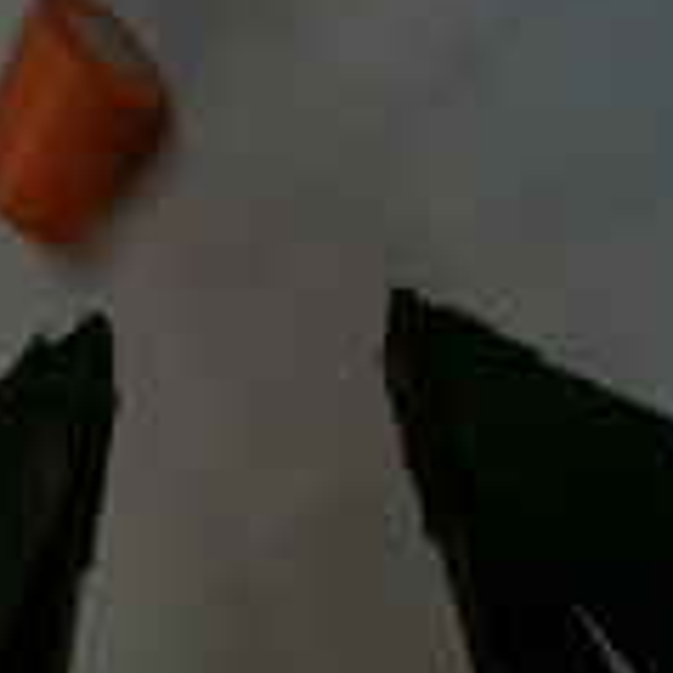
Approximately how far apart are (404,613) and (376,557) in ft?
0.04

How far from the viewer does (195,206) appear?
9.75 inches

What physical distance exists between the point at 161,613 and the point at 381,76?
0.13 metres

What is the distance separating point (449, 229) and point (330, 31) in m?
0.05

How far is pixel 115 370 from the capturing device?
26.1 cm

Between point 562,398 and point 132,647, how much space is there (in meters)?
0.19

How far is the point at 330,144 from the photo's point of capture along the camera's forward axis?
0.766ft

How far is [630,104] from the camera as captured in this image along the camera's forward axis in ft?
0.69

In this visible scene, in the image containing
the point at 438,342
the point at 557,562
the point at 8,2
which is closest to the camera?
the point at 557,562

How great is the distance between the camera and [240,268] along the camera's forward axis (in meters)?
0.24

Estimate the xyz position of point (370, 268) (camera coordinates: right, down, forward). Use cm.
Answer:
(0.8, -1.3, 23.4)

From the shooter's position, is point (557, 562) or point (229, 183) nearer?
point (557, 562)

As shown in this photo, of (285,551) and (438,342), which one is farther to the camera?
(285,551)

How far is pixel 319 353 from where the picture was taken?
24.0cm

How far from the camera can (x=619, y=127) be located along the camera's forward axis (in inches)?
8.34

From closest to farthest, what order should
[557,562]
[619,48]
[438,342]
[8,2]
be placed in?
[557,562] → [438,342] → [619,48] → [8,2]

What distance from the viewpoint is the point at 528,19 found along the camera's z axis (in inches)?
8.48

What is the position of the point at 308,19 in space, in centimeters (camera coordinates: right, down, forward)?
(-0.7, -6.2, 23.2)

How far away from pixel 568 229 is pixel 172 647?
143 millimetres

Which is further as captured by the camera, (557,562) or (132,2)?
(132,2)

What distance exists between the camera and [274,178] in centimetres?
23.9

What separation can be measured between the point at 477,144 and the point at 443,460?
106 millimetres

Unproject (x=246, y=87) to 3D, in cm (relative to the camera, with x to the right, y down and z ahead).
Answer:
(-2.5, -5.1, 24.0)
